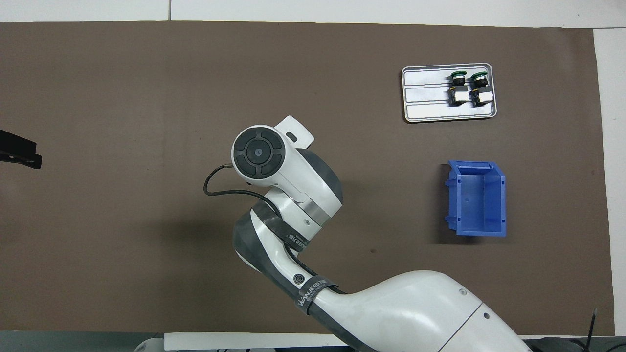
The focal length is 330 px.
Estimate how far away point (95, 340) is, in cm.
157.0
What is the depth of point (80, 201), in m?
0.843
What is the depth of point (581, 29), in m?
0.888
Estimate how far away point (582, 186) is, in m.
0.849
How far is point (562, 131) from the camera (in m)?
0.868
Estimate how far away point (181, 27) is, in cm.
88.2
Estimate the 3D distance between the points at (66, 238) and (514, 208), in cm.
113.2
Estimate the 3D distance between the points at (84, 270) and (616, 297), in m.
1.311
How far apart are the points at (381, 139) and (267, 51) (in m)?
0.378
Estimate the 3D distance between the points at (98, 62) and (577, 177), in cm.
127.0
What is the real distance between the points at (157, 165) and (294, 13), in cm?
53.2
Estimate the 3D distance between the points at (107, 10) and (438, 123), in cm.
92.3
